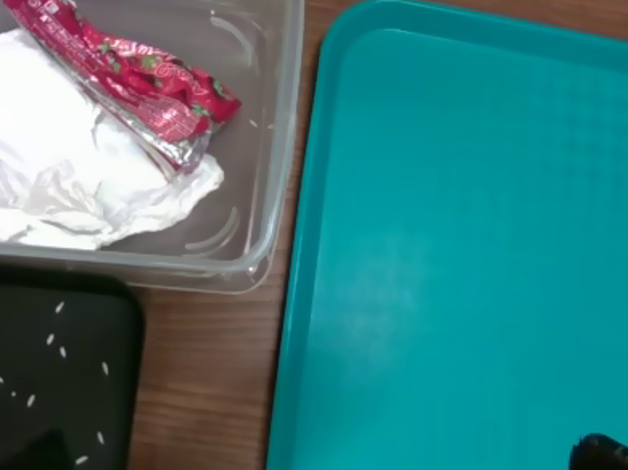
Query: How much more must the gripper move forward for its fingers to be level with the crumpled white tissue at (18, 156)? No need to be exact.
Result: 0.21 m
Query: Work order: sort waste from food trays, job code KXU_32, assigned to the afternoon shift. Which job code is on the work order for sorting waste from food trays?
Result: The job code on the work order is KXU_32.
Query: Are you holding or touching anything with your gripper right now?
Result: No, I don't appear to be holding anything.
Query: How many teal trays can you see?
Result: Just one.
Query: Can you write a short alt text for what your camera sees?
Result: A clear plastic bin of litter, a teal tray and a dark tray with white grains sit on a wooden surface.
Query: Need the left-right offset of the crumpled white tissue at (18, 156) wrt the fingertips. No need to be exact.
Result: left 0.16 m
